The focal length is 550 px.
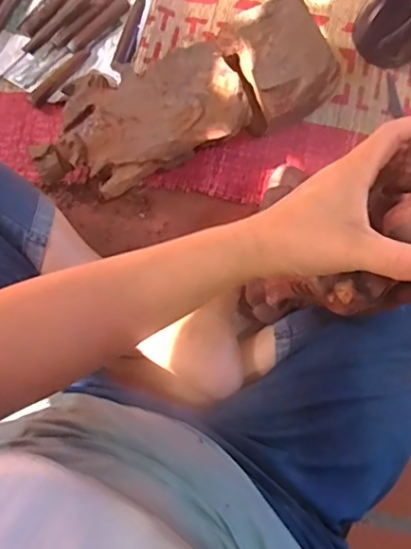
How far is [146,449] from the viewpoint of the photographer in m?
0.44

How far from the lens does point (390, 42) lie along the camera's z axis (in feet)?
2.15

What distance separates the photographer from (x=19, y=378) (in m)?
0.34

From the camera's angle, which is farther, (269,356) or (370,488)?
(269,356)

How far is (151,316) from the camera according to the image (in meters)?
0.36

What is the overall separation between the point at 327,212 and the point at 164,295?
4.48 inches

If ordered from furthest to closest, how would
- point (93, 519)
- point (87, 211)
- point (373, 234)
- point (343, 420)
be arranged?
point (87, 211), point (343, 420), point (373, 234), point (93, 519)

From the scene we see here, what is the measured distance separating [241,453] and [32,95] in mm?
522

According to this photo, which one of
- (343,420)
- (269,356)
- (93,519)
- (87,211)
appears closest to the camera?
(93,519)

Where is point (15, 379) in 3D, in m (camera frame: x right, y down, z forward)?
(-0.115, 0.063, 0.334)

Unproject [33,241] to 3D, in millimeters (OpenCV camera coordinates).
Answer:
(-169, -34, 530)

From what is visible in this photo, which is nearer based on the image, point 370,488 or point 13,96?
point 370,488

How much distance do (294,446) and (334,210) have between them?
0.28 m

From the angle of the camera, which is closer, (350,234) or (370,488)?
(350,234)

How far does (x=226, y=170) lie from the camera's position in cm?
71.5

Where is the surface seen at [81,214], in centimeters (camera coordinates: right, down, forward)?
(-16.3, -8.0, 70.9)

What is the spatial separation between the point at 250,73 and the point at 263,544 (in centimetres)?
50.1

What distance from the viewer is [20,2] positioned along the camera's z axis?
0.72m

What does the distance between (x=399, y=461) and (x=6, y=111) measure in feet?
2.08

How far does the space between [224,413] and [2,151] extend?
17.62 inches

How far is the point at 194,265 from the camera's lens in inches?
13.55

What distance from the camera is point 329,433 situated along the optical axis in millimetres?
543

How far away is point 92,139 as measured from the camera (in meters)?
0.63
